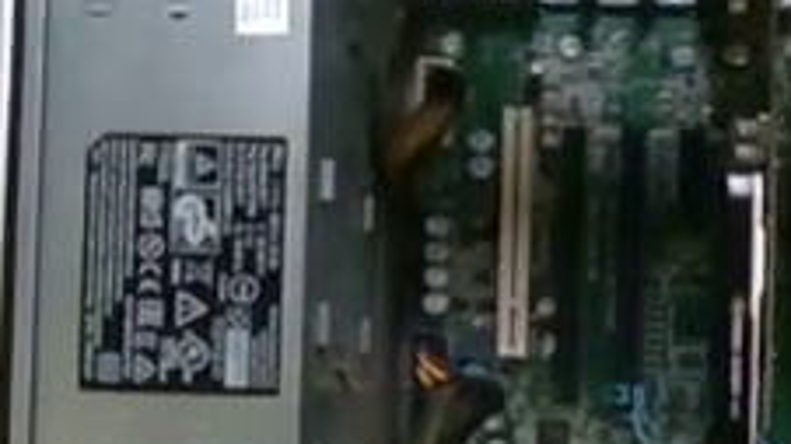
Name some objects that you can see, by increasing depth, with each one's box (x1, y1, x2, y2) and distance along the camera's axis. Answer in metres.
- black memory module slot: [542, 126, 595, 402], 0.486 m
- black memory module slot: [612, 126, 651, 388], 0.487 m

